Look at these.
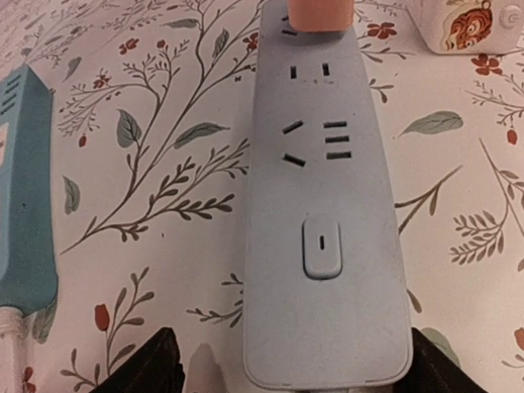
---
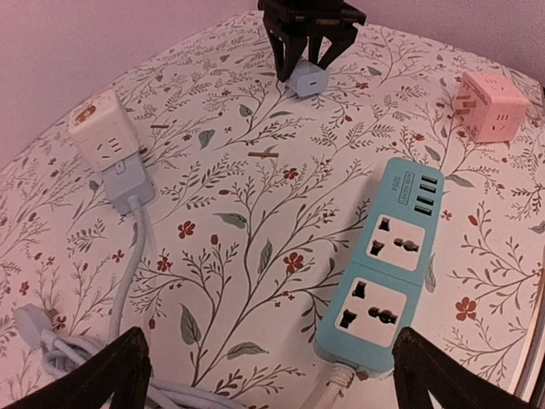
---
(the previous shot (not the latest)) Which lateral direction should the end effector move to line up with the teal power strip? left
